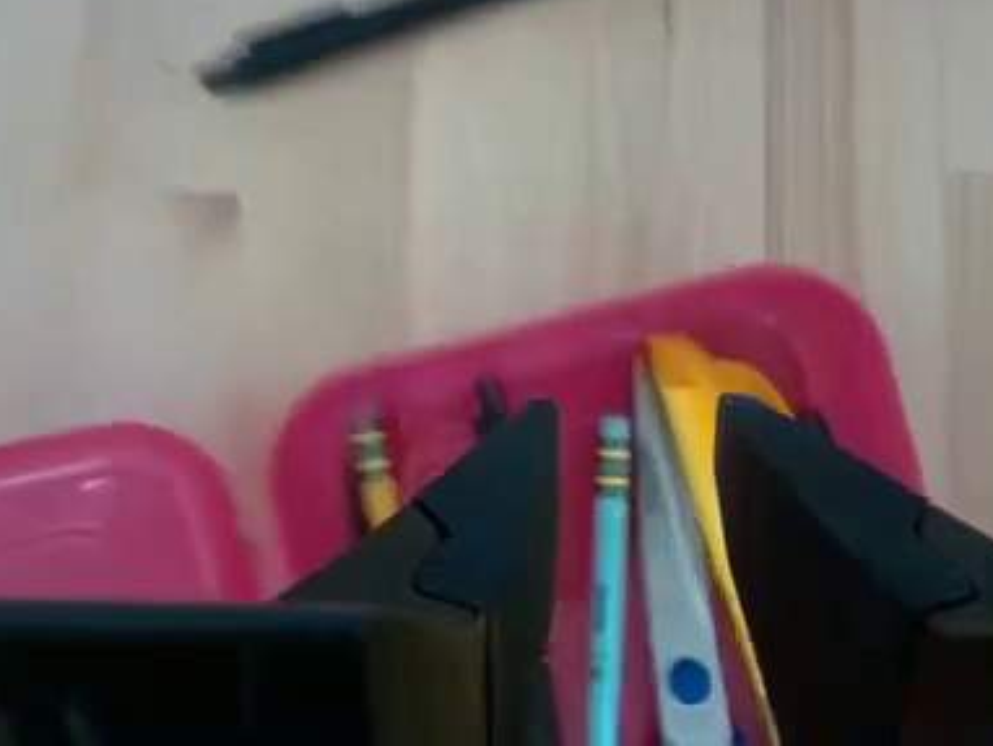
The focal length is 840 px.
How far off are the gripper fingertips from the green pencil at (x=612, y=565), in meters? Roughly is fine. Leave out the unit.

0.10

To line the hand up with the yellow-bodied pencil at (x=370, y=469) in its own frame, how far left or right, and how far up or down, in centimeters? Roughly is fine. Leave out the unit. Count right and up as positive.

(-5, -6)

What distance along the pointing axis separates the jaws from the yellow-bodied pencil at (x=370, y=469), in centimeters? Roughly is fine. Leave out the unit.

8

